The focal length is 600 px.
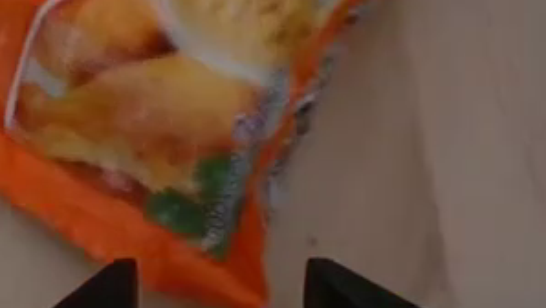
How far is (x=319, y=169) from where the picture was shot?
148 mm

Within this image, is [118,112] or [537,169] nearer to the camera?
[118,112]

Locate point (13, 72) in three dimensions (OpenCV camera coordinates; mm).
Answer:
(-51, -16, 111)

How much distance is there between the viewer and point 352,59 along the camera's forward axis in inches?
6.39

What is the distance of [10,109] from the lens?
11.3cm

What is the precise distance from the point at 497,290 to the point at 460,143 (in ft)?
0.120

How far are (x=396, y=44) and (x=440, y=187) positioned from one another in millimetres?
41

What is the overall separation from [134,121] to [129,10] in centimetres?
2.1

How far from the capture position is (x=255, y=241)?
0.113 meters

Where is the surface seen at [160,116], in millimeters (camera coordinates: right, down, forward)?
(-21, -7, 110)

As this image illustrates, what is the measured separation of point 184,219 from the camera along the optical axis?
0.111 metres

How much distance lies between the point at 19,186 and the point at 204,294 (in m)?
0.045

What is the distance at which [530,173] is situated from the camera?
0.158 meters

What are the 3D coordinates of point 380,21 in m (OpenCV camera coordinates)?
(0.028, -0.036, 0.169)

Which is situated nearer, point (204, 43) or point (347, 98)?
point (204, 43)

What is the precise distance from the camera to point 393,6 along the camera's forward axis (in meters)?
0.171

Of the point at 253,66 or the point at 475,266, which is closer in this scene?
the point at 253,66

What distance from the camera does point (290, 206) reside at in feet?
0.470

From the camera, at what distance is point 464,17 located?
0.570ft

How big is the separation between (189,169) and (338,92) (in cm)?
6.0
